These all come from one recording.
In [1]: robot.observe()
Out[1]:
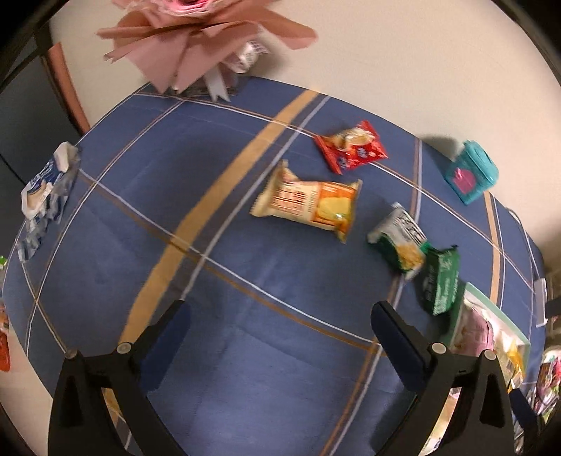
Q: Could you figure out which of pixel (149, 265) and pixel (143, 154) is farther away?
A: pixel (143, 154)
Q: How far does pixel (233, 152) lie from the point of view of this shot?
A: 26.4 cm
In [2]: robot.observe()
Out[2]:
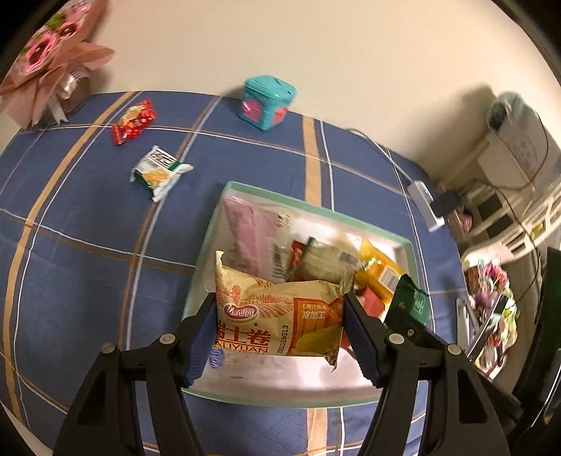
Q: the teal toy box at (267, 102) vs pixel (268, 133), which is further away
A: pixel (268, 133)
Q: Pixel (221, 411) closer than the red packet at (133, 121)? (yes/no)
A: yes
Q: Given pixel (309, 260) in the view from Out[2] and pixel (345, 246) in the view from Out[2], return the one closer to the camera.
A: pixel (309, 260) in the view from Out[2]
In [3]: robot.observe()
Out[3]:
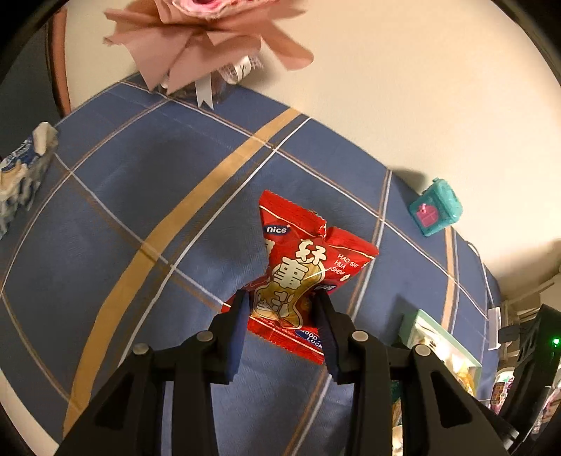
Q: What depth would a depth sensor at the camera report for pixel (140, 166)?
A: 23.2 cm
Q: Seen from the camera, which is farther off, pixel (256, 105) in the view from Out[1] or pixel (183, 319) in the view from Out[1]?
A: pixel (256, 105) in the view from Out[1]
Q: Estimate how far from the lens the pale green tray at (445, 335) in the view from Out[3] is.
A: 24.2 cm
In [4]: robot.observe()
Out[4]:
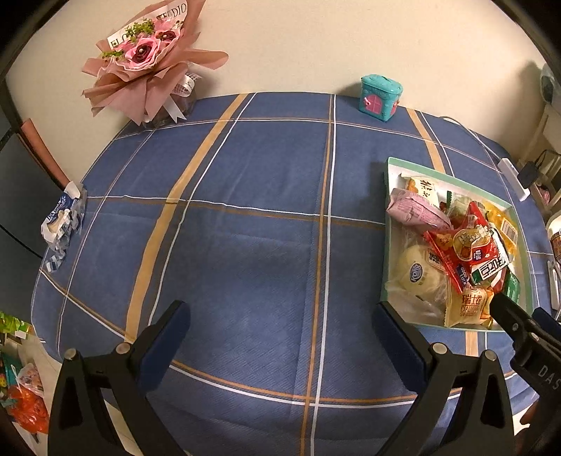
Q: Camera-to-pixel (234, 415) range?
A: 16.3 cm
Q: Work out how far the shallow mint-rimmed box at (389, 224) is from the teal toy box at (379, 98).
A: 30.3 cm
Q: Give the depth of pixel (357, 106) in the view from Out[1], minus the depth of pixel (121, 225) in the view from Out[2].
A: 13.3 cm
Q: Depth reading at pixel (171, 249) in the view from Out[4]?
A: 26.3 cm
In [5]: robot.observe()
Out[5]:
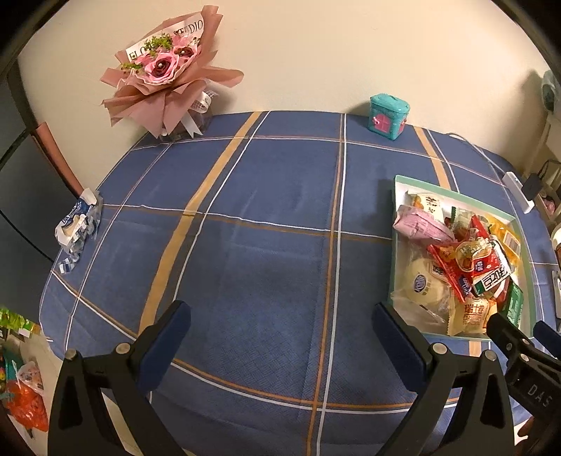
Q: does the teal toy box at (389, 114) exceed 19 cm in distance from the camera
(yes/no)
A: yes
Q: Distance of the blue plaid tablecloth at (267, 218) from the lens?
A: 30.7 cm
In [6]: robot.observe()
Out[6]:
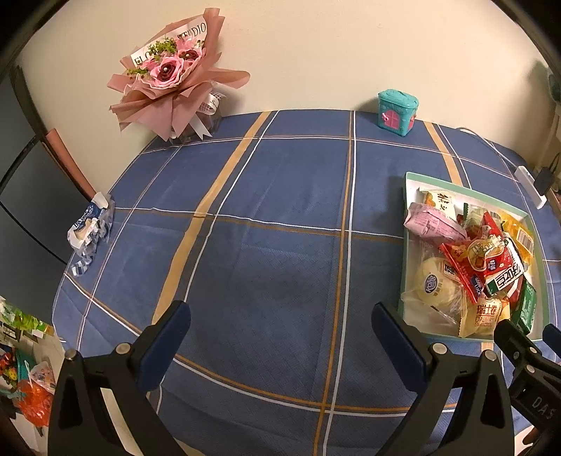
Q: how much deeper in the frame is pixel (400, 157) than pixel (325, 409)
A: 17.1 cm
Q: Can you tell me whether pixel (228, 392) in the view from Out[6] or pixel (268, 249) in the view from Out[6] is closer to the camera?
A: pixel (228, 392) in the view from Out[6]
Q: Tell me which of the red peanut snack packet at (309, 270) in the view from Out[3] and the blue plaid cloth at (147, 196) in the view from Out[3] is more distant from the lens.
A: the blue plaid cloth
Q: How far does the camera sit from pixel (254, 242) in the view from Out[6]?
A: 29.0 cm
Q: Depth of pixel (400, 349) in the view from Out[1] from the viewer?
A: 7.2 cm
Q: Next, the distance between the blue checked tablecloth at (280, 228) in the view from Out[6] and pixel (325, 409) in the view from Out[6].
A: 23.2 cm
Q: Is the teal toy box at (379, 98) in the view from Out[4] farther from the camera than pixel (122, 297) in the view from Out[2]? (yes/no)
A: yes
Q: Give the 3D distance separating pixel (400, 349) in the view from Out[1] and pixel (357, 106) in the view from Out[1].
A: 42.3 cm
